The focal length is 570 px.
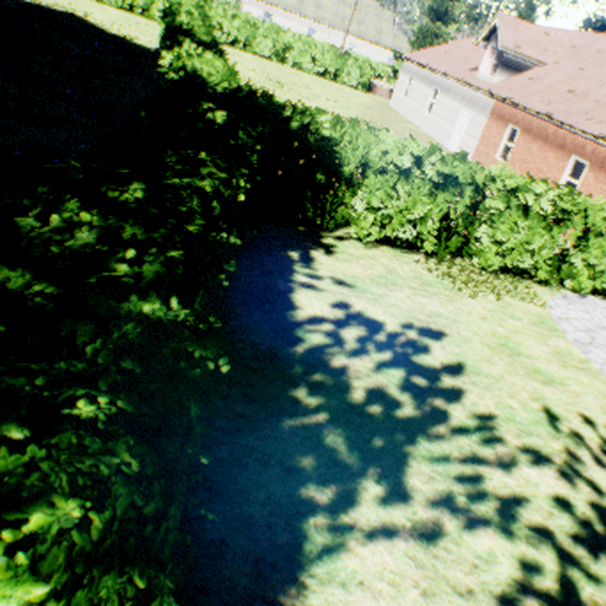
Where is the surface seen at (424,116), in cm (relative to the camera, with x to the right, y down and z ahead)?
(714, -1102, 3154)

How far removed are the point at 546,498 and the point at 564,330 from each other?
5.28 meters

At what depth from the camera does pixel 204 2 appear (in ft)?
104

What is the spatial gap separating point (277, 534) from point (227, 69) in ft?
32.9

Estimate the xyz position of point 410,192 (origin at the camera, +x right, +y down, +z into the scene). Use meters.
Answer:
(2.18, -2.26, 11.07)

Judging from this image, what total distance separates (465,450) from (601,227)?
798 cm

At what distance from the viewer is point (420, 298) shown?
9.96m

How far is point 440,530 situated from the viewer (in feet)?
17.8

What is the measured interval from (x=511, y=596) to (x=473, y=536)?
60 cm

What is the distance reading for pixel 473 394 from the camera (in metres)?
7.66

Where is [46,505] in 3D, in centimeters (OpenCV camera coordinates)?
(-79, 62, 206)

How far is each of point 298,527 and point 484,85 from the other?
2477 centimetres

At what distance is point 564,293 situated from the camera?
41.5ft

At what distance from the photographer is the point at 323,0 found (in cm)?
6201

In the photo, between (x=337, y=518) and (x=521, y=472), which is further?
(x=521, y=472)

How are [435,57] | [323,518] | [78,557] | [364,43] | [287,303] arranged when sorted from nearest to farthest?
[78,557] → [323,518] → [287,303] → [435,57] → [364,43]

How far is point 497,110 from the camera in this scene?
23.5 metres

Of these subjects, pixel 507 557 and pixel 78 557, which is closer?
pixel 78 557

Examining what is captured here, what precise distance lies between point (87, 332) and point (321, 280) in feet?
21.6

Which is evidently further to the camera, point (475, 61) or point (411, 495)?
point (475, 61)

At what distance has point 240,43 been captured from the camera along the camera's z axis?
38.4 metres

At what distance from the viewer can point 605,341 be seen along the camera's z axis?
35.2 ft

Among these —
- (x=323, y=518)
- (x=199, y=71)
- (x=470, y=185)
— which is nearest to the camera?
(x=323, y=518)
